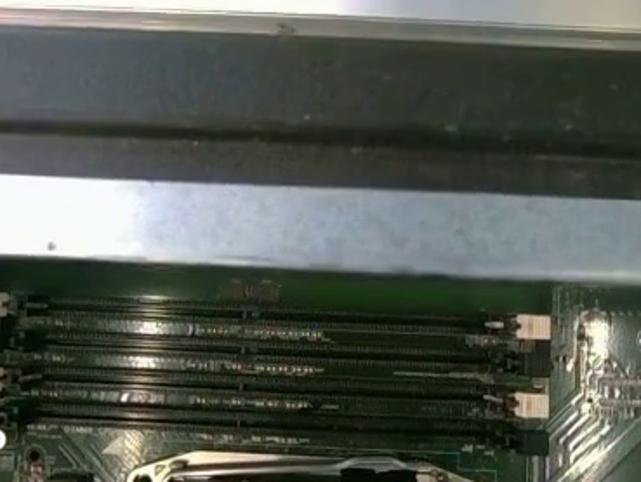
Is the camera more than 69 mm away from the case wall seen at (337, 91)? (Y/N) N.
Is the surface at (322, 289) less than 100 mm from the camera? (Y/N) N.
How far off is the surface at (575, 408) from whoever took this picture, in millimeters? 197 mm.
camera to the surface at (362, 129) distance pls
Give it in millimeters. 54 mm.
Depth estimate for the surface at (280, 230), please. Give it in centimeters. 5.4 cm.
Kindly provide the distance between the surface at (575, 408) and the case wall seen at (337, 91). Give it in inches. 6.7 in.
